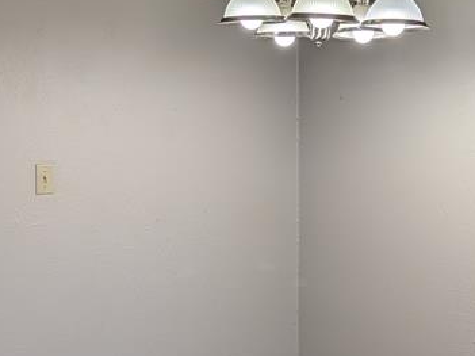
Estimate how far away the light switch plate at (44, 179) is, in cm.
270.1
